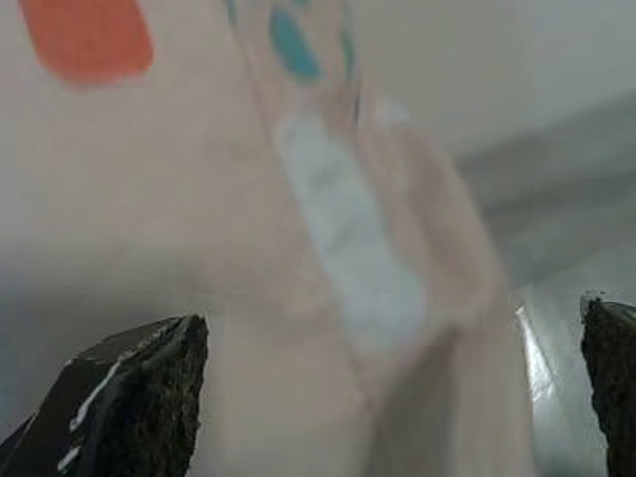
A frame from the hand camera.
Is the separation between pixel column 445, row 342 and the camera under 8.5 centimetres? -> no
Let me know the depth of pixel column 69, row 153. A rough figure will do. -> 11 centimetres
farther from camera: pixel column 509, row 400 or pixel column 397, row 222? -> pixel column 509, row 400
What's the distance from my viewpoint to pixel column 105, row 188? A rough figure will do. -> 12 centimetres
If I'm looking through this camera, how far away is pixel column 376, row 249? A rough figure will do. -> 14 centimetres
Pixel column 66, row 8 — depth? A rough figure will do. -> 12 centimetres
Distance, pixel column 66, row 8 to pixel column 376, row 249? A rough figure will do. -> 8 centimetres
